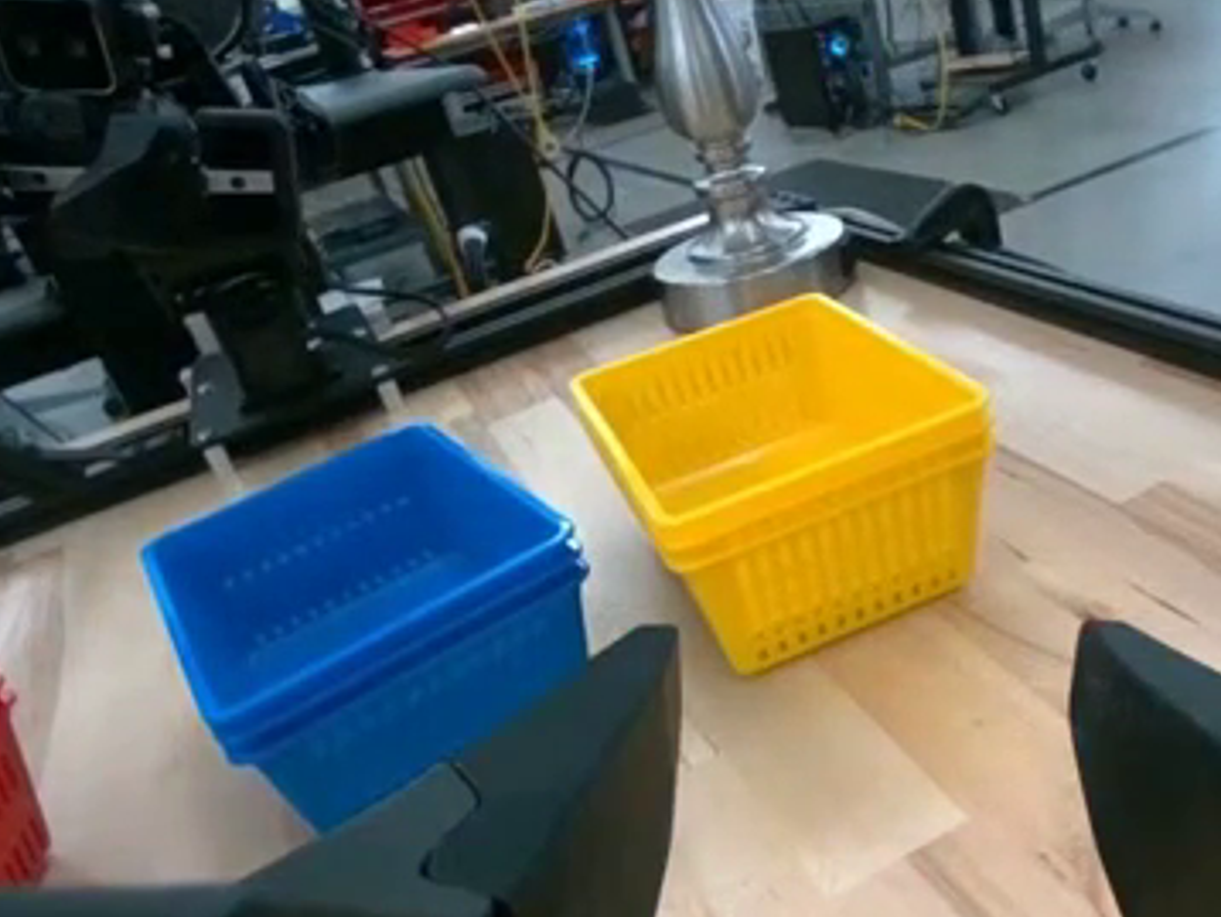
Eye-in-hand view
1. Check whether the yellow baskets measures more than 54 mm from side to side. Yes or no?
Yes
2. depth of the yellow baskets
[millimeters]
323
